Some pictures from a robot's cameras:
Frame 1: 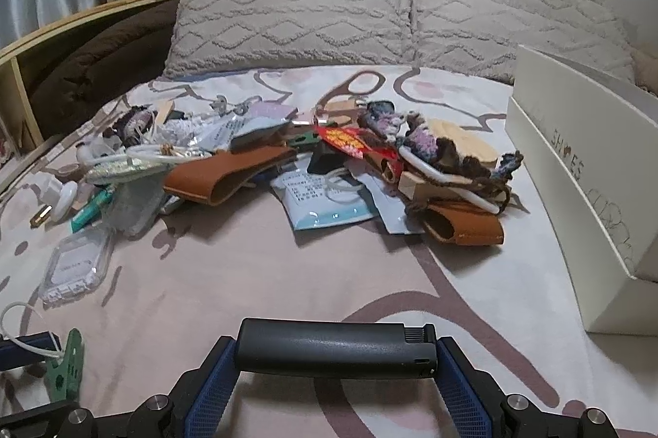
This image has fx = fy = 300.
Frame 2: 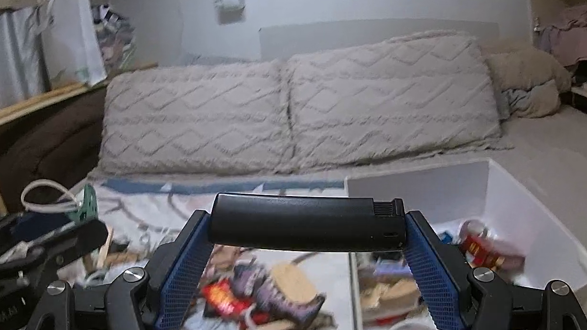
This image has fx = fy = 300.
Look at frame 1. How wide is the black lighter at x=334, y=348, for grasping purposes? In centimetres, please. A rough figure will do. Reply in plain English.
2 centimetres or so.
